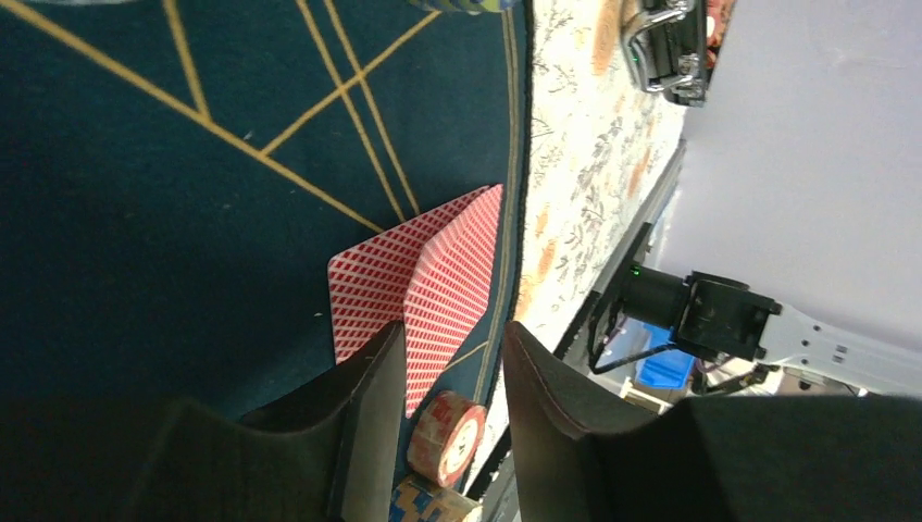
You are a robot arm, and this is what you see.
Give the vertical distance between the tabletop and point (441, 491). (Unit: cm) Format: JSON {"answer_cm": 1.9}
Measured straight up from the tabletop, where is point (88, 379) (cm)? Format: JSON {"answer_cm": 0.0}
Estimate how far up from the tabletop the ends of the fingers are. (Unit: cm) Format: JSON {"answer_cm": 2.7}
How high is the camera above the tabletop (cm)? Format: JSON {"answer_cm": 9.0}
